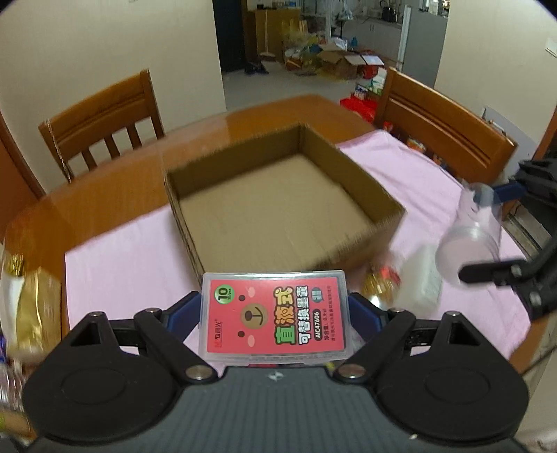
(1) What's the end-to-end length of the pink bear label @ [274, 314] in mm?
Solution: approximately 72 mm
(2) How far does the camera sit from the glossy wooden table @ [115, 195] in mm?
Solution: approximately 436 mm
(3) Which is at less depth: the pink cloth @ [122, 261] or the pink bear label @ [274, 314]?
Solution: the pink bear label
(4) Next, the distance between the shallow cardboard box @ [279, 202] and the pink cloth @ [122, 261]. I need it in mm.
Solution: approximately 257 mm
